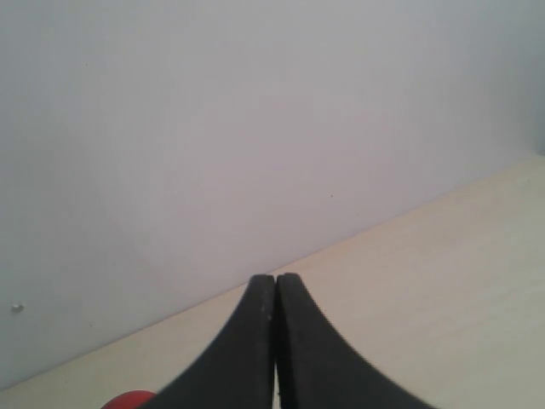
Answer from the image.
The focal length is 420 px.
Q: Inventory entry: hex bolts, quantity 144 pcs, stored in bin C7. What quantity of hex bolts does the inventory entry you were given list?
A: The entry lists 144 pcs of hex bolts.
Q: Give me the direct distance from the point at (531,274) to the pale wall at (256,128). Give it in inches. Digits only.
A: 14.7
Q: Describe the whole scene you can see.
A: A blank, greyish-white wall fills the upper part of the view and meets a pale beige surface along a slanted line. A dark, tapered shape that looks like part of your gripper rises from the bottom centre, and the rounded top of something red shows at the lower left. A small greyish-brown spot sits near the left edge, and the rest of the scene is mostly empty.
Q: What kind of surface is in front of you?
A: A plain, pale beige surface.
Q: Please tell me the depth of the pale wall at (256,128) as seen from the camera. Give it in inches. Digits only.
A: 23.5
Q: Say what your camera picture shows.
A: It shows a pale surface meeting a plain greyish-white wall, with a dark pointed shape at the bottom centre and part of a red object at the bottom edge.
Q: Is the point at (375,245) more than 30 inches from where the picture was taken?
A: no
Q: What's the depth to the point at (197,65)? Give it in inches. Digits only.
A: 21.7
